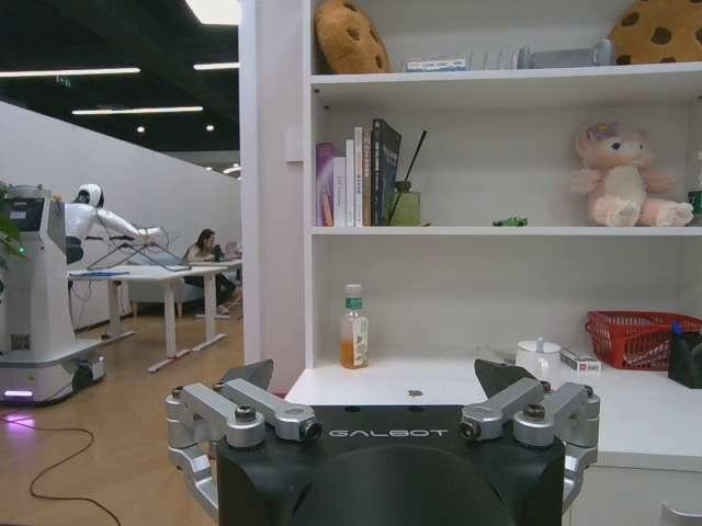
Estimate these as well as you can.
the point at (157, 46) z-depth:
550 cm
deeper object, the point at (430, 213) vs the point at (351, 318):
The point at (430, 213)
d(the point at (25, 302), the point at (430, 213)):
265 cm
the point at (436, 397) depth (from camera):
83 cm
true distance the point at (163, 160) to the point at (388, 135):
535 cm
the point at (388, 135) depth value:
109 cm
